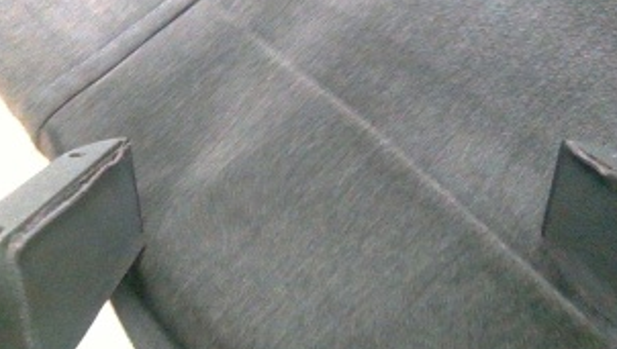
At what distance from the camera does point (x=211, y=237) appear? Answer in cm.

The z-distance from the camera to point (x=211, y=237) is 11.8cm.

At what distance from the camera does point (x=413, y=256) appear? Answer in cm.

The z-distance from the camera to point (x=413, y=256) is 10.7cm.

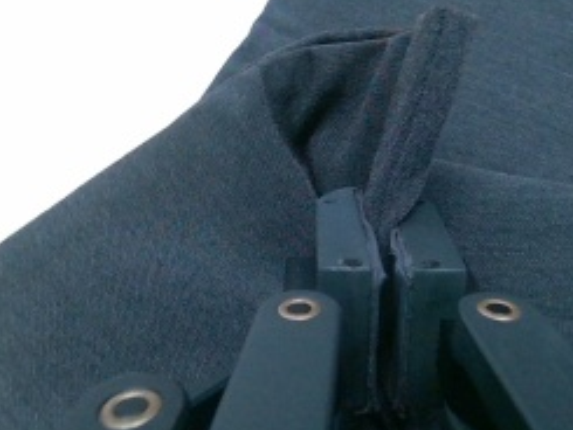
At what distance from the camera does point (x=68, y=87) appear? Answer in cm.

The z-distance from the camera to point (x=68, y=87) is 16.3cm.

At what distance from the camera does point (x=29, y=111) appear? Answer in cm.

The z-distance from the camera to point (x=29, y=111) is 16.1cm.

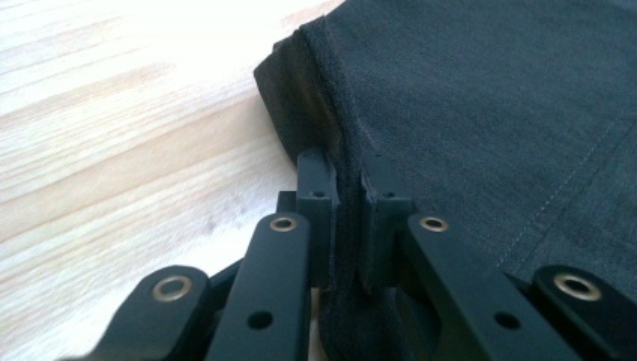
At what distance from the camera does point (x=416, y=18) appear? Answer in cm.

The z-distance from the camera to point (x=416, y=18) is 15.2cm.

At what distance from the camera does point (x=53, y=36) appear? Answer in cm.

The z-distance from the camera to point (x=53, y=36) is 13.6cm.

